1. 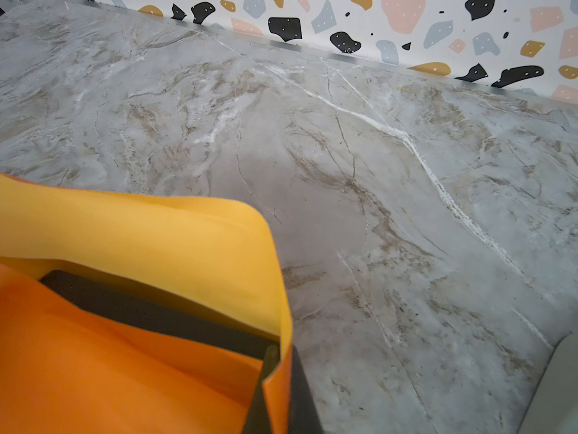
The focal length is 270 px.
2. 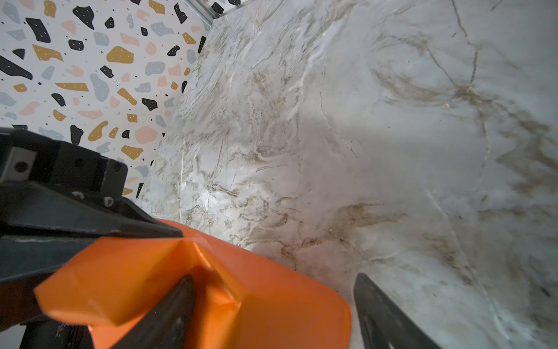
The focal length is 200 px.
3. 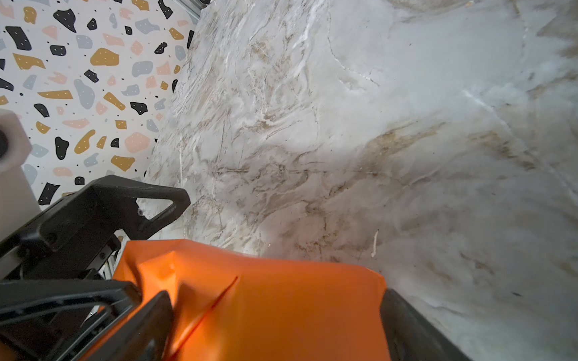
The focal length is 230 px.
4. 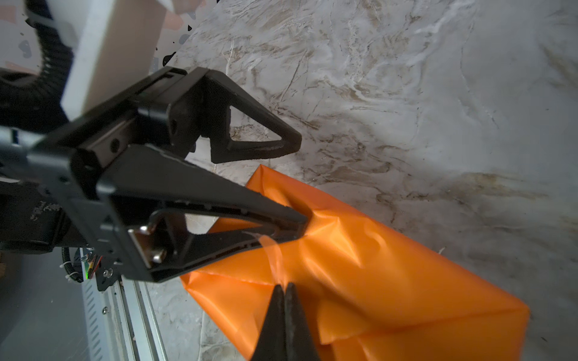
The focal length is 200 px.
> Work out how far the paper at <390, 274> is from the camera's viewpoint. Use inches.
~3.2 inches
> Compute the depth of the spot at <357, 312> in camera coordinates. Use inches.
~3.2 inches
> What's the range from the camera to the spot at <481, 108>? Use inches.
~7.9 inches
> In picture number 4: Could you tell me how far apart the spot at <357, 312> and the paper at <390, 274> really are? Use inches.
~0.8 inches
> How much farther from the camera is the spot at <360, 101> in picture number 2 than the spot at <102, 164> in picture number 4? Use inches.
5.2 inches
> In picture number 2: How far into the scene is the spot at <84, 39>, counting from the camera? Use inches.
~19.2 inches
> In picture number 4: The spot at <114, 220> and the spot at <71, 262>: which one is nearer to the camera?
the spot at <114, 220>
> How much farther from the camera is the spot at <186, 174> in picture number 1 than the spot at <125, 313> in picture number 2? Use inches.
9.1 inches
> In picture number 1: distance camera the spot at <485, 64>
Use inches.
~15.4 inches
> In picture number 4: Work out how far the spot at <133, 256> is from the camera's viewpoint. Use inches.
~3.3 inches
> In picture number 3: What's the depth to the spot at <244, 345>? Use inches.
~3.0 inches
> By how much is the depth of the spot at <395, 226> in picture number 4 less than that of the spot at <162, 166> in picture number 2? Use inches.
13.2 inches
